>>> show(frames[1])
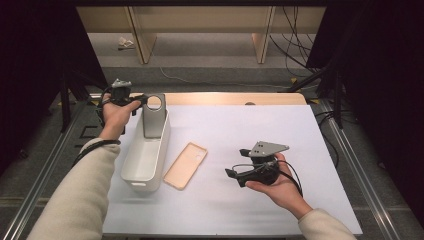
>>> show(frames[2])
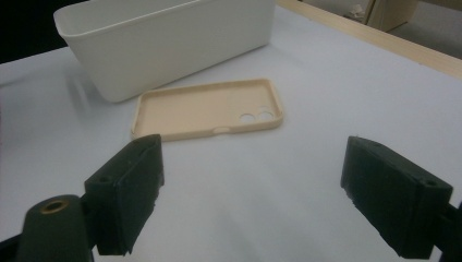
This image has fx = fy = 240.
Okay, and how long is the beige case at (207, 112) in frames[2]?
171 millimeters
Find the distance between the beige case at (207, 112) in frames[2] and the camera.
281 millimeters
